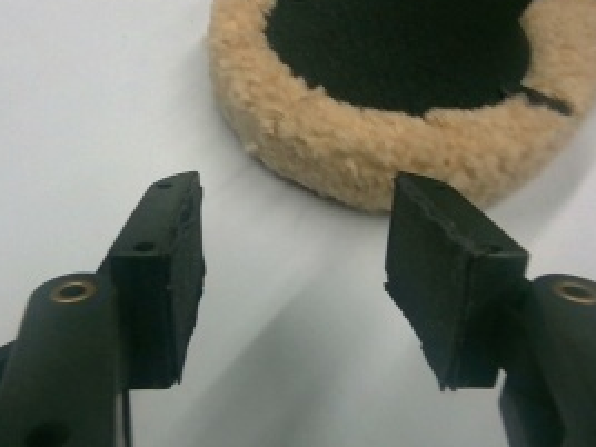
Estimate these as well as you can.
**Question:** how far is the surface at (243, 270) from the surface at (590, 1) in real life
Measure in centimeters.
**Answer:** around 16.2cm

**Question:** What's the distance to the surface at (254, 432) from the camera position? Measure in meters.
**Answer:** around 0.116m

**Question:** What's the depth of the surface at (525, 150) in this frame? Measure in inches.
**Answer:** around 5.5in

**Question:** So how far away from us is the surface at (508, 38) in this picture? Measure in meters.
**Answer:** around 0.175m

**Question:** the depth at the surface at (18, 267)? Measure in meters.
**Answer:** around 0.137m

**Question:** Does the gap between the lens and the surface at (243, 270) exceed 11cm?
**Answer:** yes

